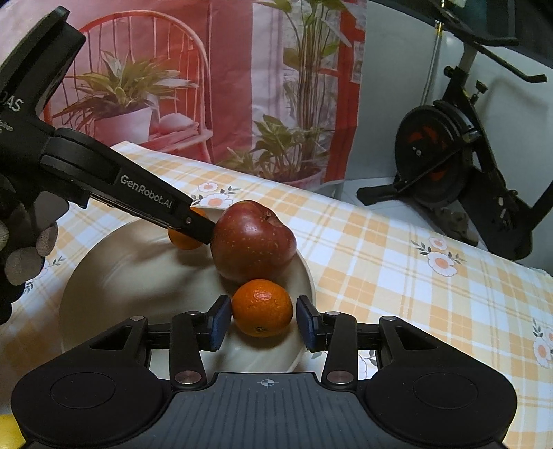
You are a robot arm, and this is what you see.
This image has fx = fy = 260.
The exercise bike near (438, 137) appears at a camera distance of 84.4 cm.
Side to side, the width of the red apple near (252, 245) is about 5.9 cm.
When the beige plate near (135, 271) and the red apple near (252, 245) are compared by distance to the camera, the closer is the red apple.
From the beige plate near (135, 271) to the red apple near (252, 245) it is 11.9 cm.
